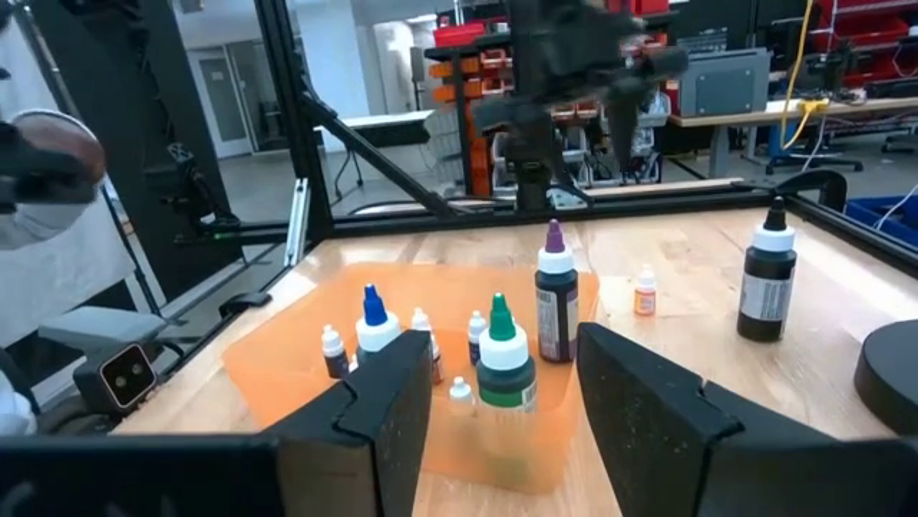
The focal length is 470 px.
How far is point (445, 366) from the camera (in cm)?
40.7
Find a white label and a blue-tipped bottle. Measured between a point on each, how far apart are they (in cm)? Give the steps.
White label: pixel (766, 293), depth ≈ 37.5 cm
Blue-tipped bottle: pixel (377, 325), depth ≈ 29.9 cm
Gap in the image plane ≈ 30.2 cm
Depth gap = 37.5 - 29.9 = 7.6 cm
Distance = √(gap in the image plane² + depth gap²) = √(30.2² + 7.6²) = 31.1 cm
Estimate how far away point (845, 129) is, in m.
3.27
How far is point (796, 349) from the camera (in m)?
0.38
